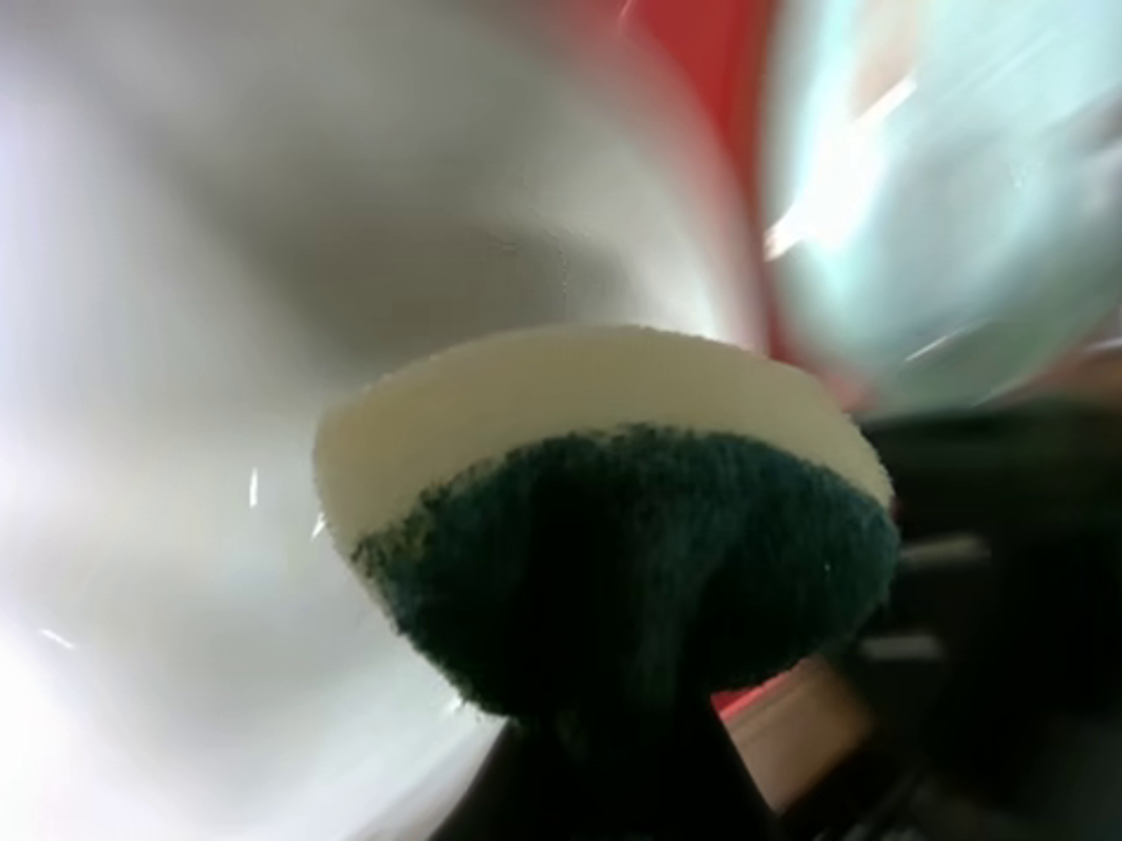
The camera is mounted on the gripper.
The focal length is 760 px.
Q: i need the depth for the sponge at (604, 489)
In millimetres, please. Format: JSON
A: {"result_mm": 65}
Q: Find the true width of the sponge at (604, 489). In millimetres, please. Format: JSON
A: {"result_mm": 51}
